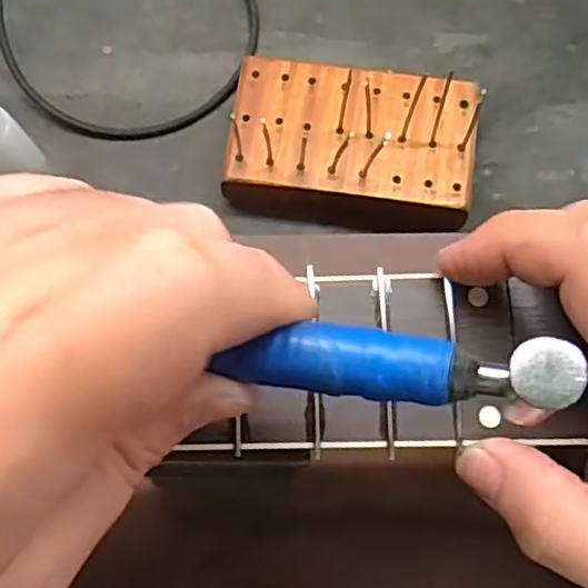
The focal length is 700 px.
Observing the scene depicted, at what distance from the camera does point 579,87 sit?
390 millimetres

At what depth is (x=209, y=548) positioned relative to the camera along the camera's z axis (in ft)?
0.929

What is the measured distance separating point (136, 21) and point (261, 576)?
0.303 metres

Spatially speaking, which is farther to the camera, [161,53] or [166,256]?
[161,53]

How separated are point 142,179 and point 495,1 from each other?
225mm

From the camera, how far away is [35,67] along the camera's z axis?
38.2 centimetres

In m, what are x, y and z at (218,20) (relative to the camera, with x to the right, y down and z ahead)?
(-0.042, -0.153, 0.398)

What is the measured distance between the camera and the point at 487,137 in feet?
1.242

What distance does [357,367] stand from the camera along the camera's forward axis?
0.139m

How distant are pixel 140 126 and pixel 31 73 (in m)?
0.065

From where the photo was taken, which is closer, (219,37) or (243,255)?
(243,255)

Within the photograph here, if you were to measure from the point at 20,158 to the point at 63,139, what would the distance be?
4.8 centimetres

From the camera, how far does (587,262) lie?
0.576 ft

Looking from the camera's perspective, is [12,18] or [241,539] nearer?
[241,539]

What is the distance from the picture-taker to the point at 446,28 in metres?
0.399

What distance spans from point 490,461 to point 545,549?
0.027 meters

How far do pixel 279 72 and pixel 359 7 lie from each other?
0.082m

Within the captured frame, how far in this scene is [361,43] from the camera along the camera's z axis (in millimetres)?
400

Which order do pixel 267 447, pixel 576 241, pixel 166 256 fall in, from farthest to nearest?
pixel 267 447
pixel 576 241
pixel 166 256

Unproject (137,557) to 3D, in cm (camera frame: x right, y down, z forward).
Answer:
(-6.6, 11.2, 28.9)

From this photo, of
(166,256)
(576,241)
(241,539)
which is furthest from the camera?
(241,539)

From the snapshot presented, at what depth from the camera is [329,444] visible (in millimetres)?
200

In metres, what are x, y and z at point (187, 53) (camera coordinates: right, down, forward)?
(-0.059, -0.132, 0.391)
